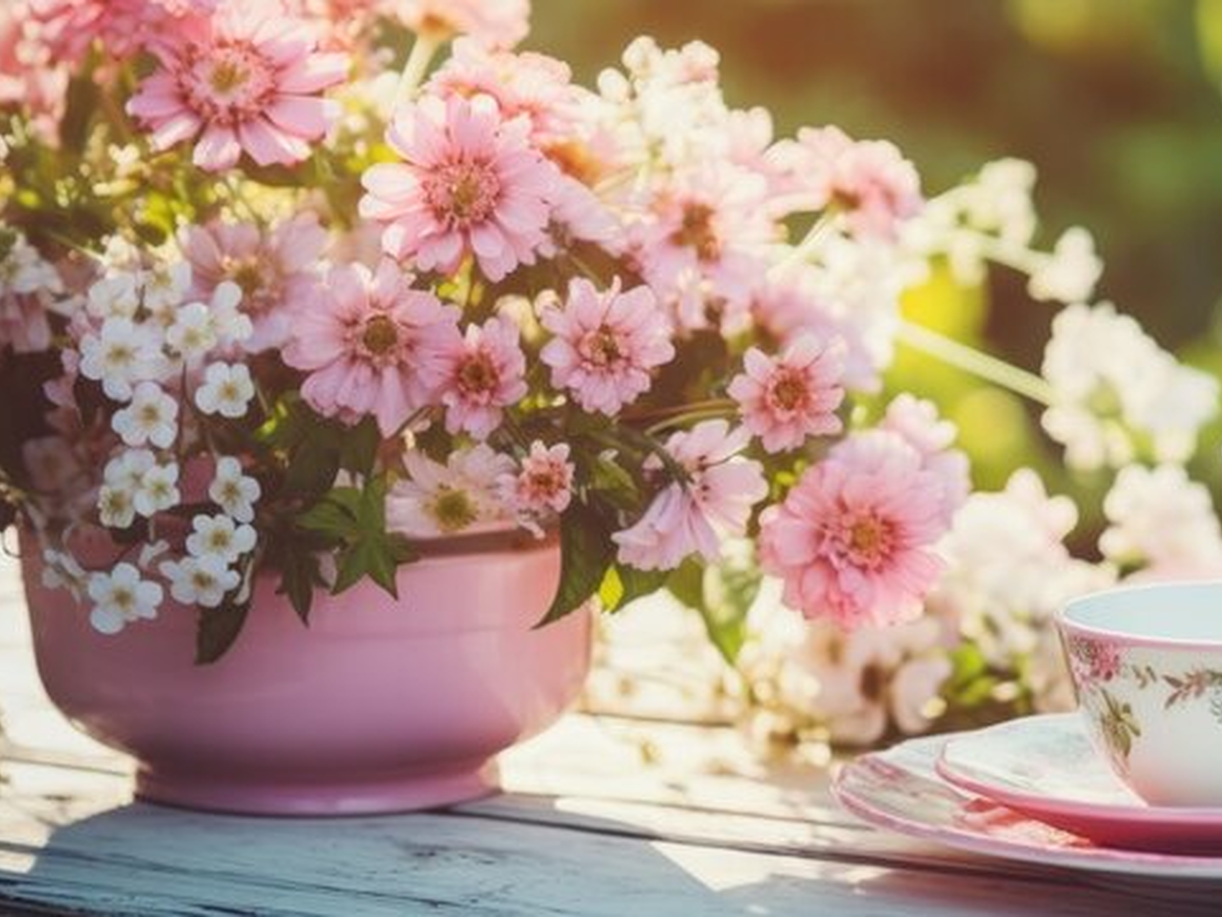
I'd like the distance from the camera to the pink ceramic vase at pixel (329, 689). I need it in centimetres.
It's roughly 106.4cm from the lens.

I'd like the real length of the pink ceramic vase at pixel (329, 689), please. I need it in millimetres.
About 135mm.

